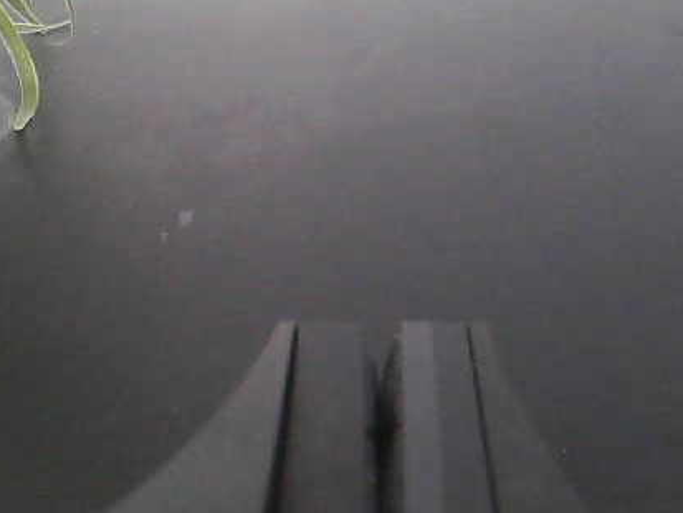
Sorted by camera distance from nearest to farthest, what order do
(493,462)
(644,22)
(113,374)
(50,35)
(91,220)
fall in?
(493,462) < (113,374) < (91,220) < (644,22) < (50,35)

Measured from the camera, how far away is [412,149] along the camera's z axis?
0.455m

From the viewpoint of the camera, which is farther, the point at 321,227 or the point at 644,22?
the point at 644,22

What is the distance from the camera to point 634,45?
524mm

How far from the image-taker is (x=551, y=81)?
0.499m

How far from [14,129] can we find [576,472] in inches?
16.79

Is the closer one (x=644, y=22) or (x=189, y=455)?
(x=189, y=455)

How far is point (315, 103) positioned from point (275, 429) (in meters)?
0.443

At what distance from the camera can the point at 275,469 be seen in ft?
0.289

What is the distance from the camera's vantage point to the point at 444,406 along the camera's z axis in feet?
0.322

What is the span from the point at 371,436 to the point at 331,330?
2.0 cm

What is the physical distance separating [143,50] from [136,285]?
1.015 feet

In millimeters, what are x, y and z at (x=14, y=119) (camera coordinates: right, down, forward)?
(-218, -92, 554)

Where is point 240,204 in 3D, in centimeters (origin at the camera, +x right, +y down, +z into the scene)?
(-5.3, -2.8, 43.3)

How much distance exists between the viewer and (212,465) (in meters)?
0.087

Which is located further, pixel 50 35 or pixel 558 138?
pixel 50 35

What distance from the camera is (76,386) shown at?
13.25 inches

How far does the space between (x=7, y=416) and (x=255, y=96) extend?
278 mm

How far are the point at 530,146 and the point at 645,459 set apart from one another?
0.213m

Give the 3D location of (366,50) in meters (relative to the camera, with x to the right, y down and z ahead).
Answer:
(0.018, -0.149, 0.580)

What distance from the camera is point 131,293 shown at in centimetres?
38.2

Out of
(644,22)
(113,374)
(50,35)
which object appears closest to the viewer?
(113,374)

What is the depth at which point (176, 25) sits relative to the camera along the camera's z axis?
2.201ft
